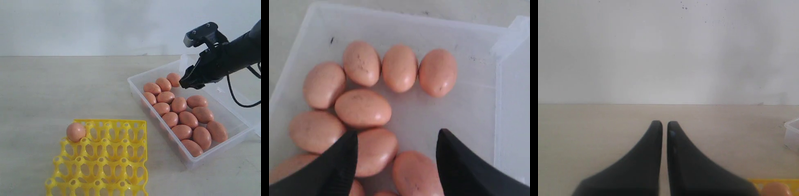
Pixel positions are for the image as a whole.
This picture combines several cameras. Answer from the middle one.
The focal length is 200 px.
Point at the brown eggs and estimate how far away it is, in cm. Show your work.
Pixel: (363, 108)
Endpoints: (334, 108), (391, 108)
Apparent span = 391 - 334 = 57 px
Real span ≈ 5.6 cm
Depth = focal length × real span / apparent span = 200 × 5.6 / 57 = 19.6 cm
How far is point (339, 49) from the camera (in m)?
0.27
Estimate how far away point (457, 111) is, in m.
0.24
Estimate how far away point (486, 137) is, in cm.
23.4
